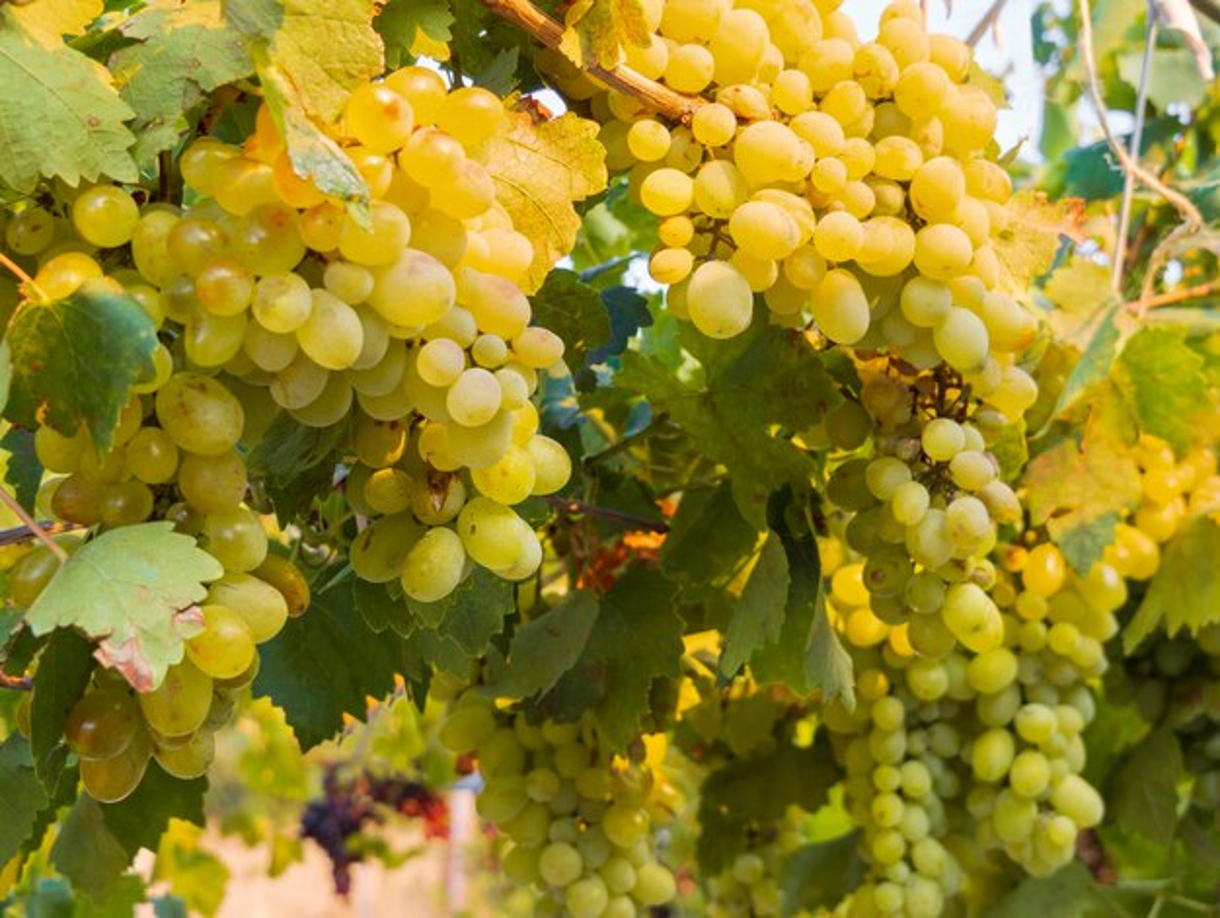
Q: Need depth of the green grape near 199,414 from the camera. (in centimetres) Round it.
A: From the viewpoint of this photo, the green grape near 199,414 is 59 centimetres away.
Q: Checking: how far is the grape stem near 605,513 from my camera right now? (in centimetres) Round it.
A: The range from the camera to the grape stem near 605,513 is 90 centimetres.
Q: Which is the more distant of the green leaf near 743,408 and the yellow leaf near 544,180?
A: Of the green leaf near 743,408 and the yellow leaf near 544,180, the more distant from the viewpoint is the green leaf.
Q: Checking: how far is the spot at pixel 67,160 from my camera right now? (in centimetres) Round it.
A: Along the camera's viewing axis, the spot at pixel 67,160 is 60 centimetres out.
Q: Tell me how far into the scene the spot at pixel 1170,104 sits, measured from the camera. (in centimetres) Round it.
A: The estimated depth of the spot at pixel 1170,104 from the camera is 127 centimetres.
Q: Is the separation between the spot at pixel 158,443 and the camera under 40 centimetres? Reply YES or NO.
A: NO.
